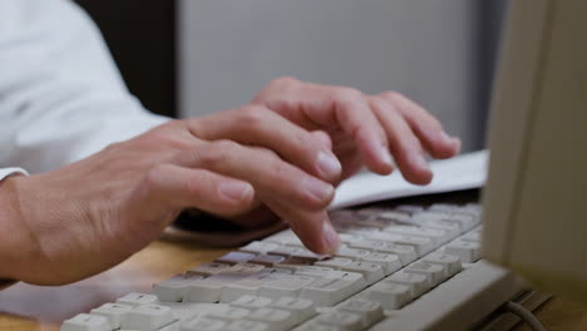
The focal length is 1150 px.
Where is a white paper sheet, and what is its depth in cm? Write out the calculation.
Location: (399, 187)
Opposite edges: (335, 197), (486, 167)
Span in pixels = sqrt((486 - 335)^2 + (197 - 167)^2) = 154 px
Actual span: about 10.5 cm
Distance from the camera = focal length * actual span / span in pixels = 1150 * 10.5 / 154 = 78.4 cm
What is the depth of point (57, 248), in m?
0.598
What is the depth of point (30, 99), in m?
0.950
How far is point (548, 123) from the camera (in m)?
0.430
